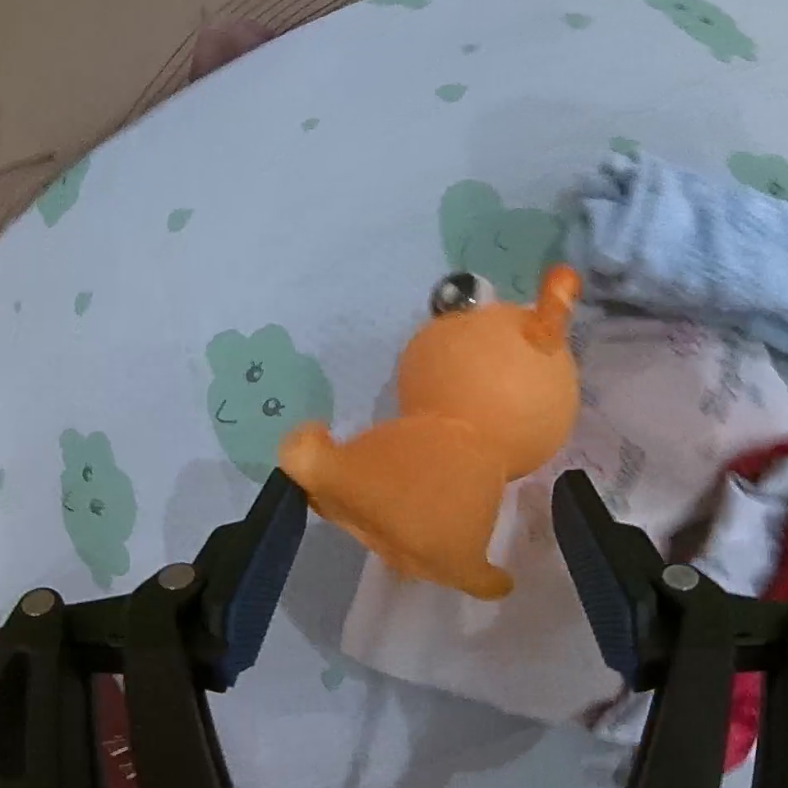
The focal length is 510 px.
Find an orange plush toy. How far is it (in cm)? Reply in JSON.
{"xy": [488, 376], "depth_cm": 10.1}
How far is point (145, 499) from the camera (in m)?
0.163
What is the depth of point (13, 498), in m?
0.171
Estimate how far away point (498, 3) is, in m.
0.210
